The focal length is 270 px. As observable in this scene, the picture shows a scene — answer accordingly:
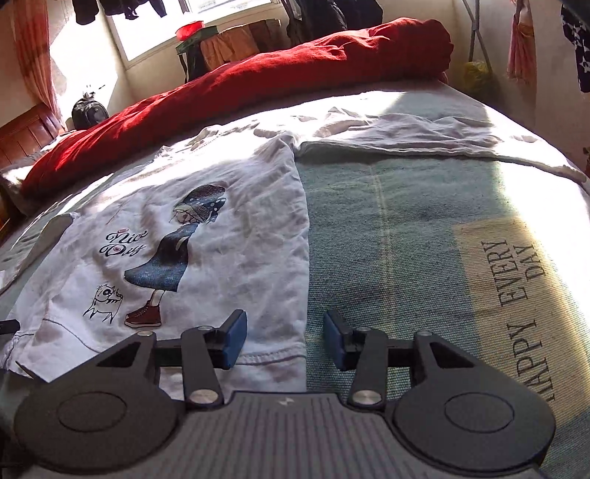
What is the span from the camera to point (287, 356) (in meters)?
0.142

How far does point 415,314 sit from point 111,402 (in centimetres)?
15.1

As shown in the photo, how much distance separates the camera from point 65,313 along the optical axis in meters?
0.203

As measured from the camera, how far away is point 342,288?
173 millimetres

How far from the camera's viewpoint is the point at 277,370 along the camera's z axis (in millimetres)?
137

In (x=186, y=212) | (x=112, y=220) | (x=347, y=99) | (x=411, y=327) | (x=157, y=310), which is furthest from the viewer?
(x=347, y=99)

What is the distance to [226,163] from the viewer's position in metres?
0.365

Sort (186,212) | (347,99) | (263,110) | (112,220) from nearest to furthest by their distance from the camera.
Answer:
(186,212) < (112,220) < (347,99) < (263,110)

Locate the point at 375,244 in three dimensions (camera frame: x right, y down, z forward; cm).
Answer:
(5.9, 0.3, 19.5)

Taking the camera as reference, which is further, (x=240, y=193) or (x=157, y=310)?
(x=240, y=193)

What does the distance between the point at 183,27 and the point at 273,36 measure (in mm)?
635

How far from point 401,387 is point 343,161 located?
246 millimetres

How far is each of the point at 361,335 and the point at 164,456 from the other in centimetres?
7.8

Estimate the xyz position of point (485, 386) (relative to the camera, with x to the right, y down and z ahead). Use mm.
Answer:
(48, 36, 50)

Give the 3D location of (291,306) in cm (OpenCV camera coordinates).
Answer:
(-0.2, 4.1, 16.6)

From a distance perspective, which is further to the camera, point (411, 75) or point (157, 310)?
point (411, 75)

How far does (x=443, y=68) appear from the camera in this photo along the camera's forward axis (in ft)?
1.995

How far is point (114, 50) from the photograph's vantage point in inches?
71.63

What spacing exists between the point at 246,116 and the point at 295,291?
21.61 inches

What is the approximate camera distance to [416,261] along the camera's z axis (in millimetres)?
174

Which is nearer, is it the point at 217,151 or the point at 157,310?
the point at 157,310

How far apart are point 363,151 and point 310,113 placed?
9.57 inches

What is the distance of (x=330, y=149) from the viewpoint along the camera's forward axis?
1.044ft
